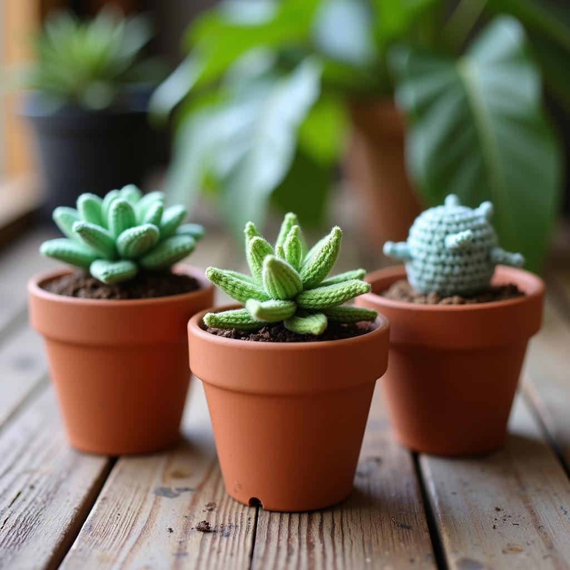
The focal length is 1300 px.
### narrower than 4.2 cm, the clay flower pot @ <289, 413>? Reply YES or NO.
NO

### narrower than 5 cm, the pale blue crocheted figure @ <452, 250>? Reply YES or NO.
NO

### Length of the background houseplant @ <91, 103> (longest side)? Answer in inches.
around 6.9 in

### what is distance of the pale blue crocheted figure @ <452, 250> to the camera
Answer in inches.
around 25.7 in

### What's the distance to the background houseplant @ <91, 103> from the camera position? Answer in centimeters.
around 115.6 cm

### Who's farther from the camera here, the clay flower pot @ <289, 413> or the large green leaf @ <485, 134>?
the large green leaf

